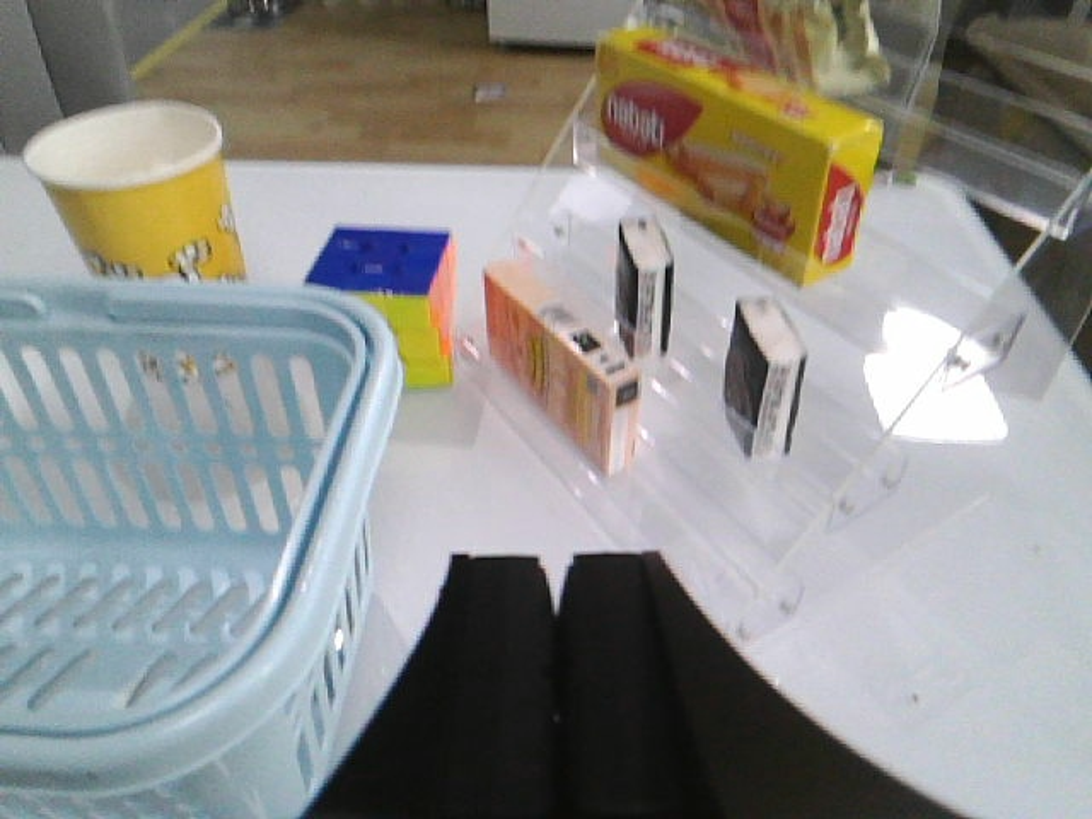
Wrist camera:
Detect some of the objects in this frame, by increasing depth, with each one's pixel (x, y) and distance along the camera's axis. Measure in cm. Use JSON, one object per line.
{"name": "black and white box", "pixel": [765, 360], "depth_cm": 41.4}
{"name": "yellow food box", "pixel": [780, 171], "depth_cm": 43.7}
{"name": "light blue plastic basket", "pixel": [188, 473], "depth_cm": 47.4}
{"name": "black and white box", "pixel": [645, 261], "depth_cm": 48.1}
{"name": "yellow paper cup", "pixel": [140, 188], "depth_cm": 50.4}
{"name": "orange small box", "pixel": [584, 383], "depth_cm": 51.8}
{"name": "blue and yellow cube", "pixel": [408, 275], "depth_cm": 57.1}

